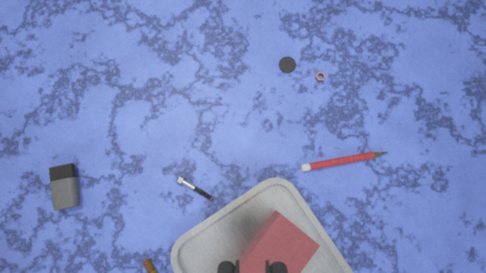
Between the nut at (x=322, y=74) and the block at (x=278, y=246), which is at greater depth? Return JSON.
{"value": "nut"}
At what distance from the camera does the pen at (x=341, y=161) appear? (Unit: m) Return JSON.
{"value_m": 0.304}
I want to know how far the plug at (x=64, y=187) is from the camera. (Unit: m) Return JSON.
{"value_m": 0.296}
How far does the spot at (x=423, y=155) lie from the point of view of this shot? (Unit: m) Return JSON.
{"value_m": 0.312}
